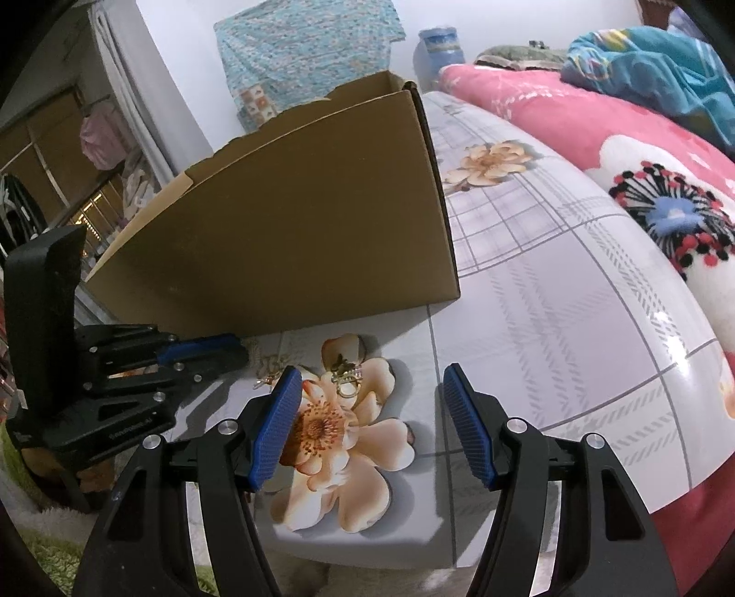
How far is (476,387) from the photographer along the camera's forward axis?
0.426ft

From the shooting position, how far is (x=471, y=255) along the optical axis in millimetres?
186

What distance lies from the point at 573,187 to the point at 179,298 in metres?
0.308

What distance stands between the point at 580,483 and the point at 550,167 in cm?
25.3

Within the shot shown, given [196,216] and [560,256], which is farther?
[560,256]

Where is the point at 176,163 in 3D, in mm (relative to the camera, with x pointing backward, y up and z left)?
(-1362, 933, 1326)

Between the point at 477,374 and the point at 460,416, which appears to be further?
the point at 477,374

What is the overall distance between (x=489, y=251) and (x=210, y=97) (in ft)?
7.066

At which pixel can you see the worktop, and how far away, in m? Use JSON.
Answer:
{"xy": [551, 294], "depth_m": 0.142}

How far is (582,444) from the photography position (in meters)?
0.059

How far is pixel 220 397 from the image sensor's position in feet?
0.595

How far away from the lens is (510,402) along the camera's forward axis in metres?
0.118

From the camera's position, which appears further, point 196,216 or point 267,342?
point 267,342

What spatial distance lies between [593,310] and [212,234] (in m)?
0.203

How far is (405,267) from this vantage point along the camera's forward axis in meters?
0.147

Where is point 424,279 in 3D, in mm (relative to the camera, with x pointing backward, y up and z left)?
(-155, 14, -26)

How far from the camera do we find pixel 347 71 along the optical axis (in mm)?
1483

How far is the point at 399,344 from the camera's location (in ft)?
0.532
